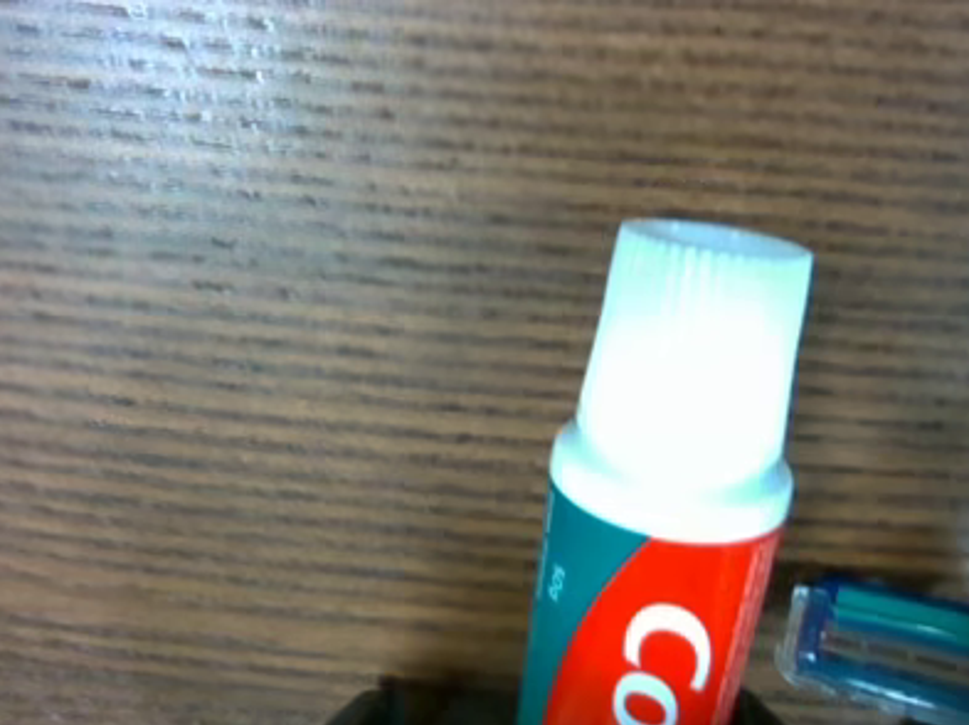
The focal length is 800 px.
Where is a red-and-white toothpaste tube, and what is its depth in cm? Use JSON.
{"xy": [669, 469], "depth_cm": 6.7}
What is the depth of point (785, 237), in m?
0.080
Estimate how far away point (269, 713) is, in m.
0.103
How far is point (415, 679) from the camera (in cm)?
10.0
